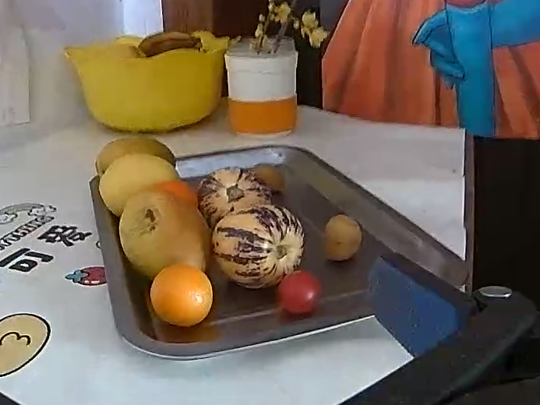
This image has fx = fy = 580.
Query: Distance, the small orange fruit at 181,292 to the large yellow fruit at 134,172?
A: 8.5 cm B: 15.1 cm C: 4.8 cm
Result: B
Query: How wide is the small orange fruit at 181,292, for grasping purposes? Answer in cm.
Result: 3.5 cm
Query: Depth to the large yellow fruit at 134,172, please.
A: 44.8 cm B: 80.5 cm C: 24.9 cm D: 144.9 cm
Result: A
